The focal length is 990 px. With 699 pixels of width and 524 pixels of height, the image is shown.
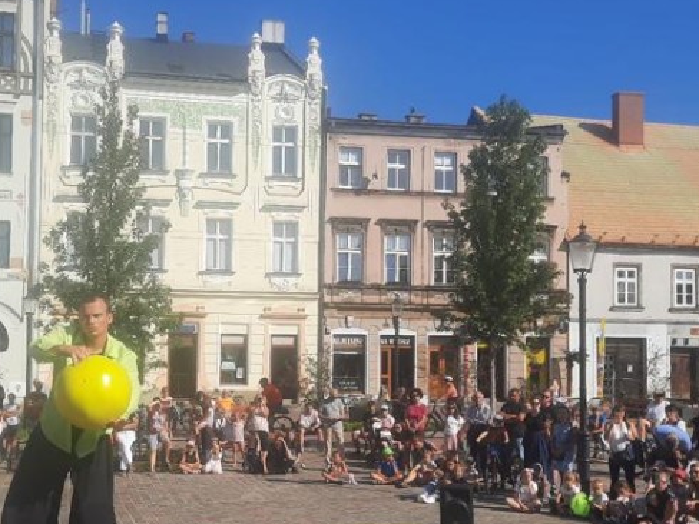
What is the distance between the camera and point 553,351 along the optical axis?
40.0 m

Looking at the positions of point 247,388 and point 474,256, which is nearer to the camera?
point 474,256

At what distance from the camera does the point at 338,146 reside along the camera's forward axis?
3861 centimetres

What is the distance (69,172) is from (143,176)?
2671mm

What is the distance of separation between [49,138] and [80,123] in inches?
51.1

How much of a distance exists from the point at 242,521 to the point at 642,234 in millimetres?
32869

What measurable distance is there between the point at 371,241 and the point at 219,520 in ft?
85.6

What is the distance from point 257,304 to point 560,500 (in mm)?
23065

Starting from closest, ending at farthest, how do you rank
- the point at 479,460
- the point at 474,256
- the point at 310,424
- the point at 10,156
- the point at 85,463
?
the point at 85,463 < the point at 479,460 < the point at 310,424 < the point at 474,256 < the point at 10,156

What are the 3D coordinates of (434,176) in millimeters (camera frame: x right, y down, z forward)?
(3285, -3312, 39640)

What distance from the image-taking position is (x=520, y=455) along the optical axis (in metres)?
16.8

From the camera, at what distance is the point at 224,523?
12653 millimetres

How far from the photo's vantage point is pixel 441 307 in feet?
125

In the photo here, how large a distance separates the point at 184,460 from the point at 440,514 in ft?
25.3

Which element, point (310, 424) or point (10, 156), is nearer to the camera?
point (310, 424)

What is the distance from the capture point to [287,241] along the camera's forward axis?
37.7 metres

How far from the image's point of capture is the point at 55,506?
497cm

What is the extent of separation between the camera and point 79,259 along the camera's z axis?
23.1 m

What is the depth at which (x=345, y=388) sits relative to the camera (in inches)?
1476

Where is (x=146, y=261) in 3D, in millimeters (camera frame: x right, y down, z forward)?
(-4833, -18, 23385)

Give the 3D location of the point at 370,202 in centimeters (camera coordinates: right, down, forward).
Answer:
(76, -227, 3867)

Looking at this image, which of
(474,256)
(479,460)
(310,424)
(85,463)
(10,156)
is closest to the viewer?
(85,463)

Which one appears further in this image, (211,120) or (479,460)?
(211,120)
